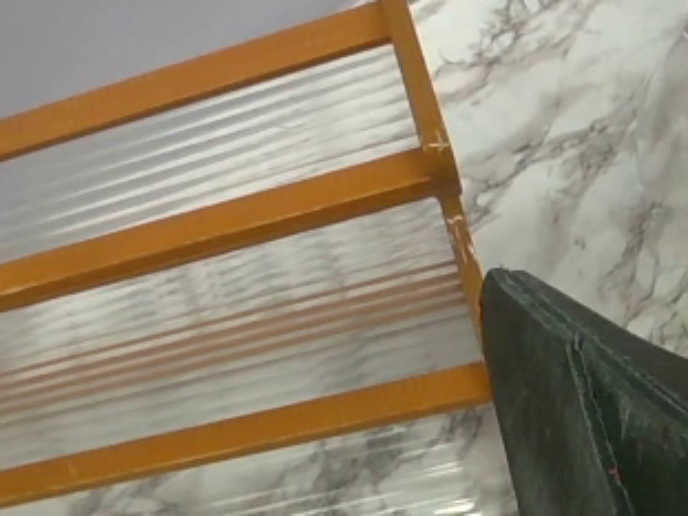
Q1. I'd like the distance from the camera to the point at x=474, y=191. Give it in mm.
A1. 678 mm.

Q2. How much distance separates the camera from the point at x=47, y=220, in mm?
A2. 415 mm.

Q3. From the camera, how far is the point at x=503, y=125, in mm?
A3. 701 mm.

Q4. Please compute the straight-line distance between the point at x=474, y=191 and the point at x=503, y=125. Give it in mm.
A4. 65 mm.

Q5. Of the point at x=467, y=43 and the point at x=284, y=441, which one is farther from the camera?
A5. The point at x=467, y=43.

